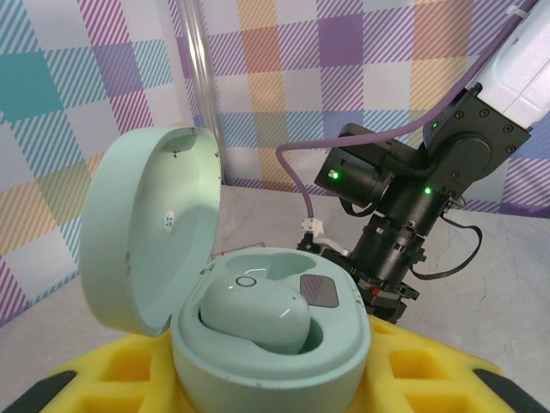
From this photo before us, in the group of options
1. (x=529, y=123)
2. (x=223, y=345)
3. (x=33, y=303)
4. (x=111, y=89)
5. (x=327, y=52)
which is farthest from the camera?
(x=327, y=52)

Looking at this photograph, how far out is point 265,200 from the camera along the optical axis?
74.2 cm

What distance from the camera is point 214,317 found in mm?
72

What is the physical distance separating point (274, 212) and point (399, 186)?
38.0cm

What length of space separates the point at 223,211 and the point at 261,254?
621 millimetres

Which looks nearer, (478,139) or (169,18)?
(478,139)

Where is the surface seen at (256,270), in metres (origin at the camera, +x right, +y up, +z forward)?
(-0.004, -0.019, 0.102)

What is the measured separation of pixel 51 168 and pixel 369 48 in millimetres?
599

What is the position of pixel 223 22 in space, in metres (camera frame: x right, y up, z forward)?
(-0.104, 0.408, 0.741)

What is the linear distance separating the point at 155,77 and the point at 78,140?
22.9 centimetres

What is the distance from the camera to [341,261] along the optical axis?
330mm

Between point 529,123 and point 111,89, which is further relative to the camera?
point 111,89

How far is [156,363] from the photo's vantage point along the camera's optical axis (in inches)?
2.79

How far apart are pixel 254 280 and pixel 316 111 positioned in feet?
2.303

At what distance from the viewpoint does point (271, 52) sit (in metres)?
0.723

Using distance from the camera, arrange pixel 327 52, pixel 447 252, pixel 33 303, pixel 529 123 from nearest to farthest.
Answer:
1. pixel 529 123
2. pixel 447 252
3. pixel 33 303
4. pixel 327 52

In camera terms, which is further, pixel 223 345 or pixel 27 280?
pixel 27 280

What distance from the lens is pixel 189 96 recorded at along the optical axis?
810 mm

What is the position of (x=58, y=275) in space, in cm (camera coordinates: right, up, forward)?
(-35.9, -11.6, 56.9)

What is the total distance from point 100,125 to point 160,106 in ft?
0.513

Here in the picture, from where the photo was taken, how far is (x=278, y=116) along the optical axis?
78.2 centimetres

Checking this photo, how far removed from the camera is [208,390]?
63 mm

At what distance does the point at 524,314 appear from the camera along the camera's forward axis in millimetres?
384
